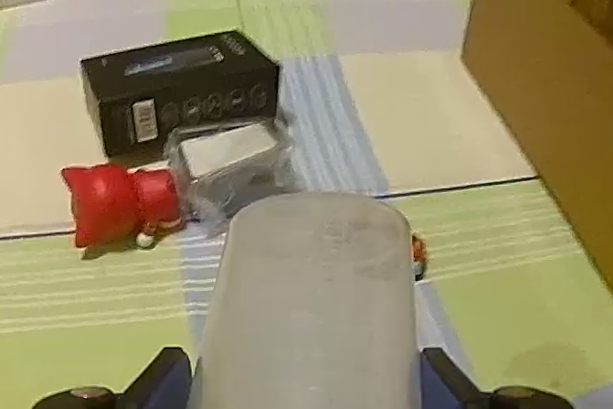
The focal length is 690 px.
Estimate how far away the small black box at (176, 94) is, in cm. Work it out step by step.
Actual span ≈ 13.2 cm
Opposite edges: (92, 112), (278, 73)
Apparent span = √((278 - 92)² + (112 - 73)²) = 190 px
Depth = focal length · actual span / apparent span = 690 · 13.2 / 190 = 47.9 cm
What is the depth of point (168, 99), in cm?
45.1
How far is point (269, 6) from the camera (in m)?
0.646
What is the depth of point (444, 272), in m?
0.420
